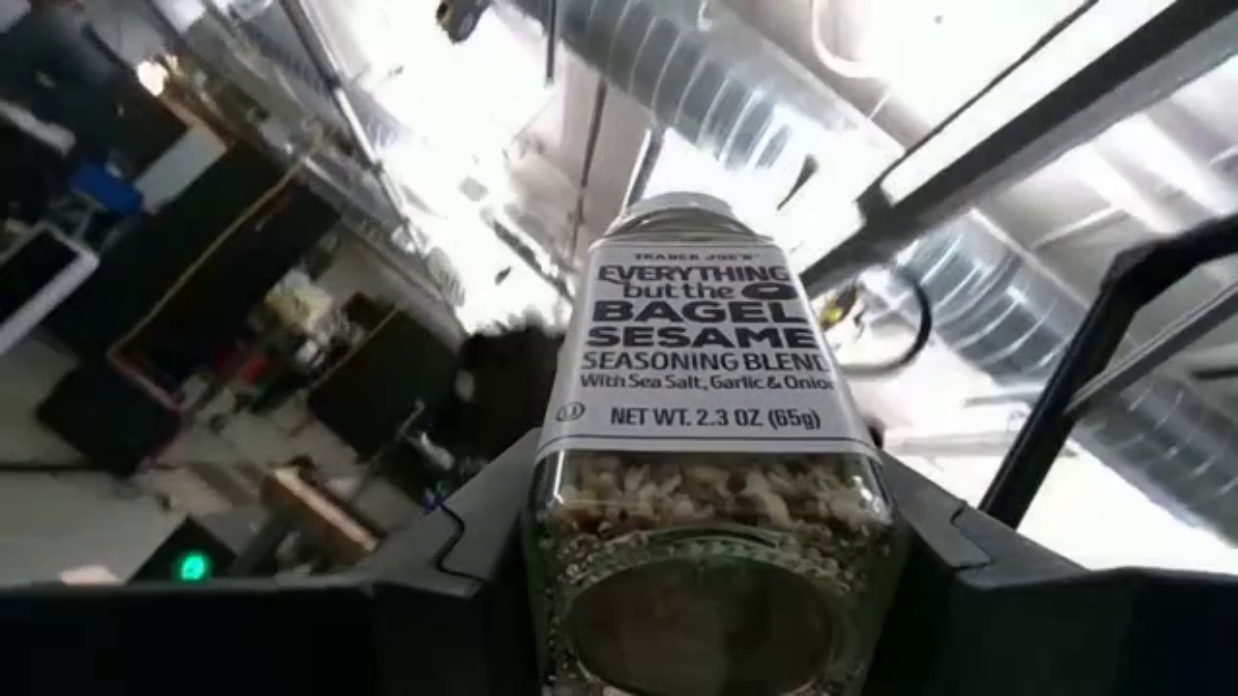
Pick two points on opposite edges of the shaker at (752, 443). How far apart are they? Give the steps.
Real size ≈ 4.2 cm
Edges: (538, 443), (871, 443)
Apparent size = 871 - 538 = 333 px
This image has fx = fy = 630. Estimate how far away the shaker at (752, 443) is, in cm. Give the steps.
Distance from the camera = focal length * real size / apparent size = 630 * 4.2 / 333 = 7.9 cm
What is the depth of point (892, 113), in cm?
216.6
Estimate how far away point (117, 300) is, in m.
3.332
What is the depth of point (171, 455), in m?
3.529
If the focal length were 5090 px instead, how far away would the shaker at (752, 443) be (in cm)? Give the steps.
Distance from the camera = focal length * real size / apparent size = 5090 * 4.2 / 333 = 64.2 cm
